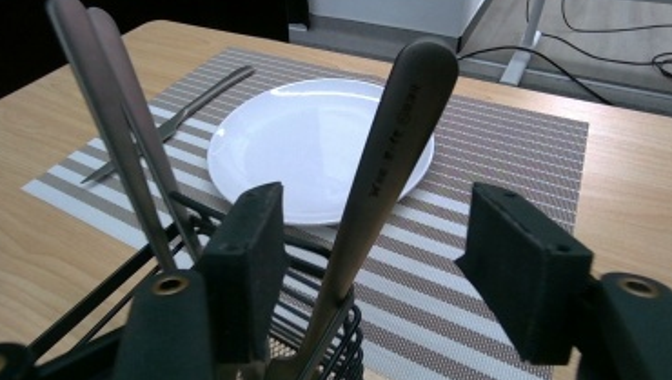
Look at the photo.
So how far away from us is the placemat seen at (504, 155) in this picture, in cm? about 35.1 cm
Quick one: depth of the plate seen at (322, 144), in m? about 0.374 m
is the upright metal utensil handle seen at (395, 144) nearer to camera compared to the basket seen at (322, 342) yes
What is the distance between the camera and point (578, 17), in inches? about 73.8 in
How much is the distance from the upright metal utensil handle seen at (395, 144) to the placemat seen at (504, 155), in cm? about 30.0 cm
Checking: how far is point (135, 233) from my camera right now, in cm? about 31.9 cm
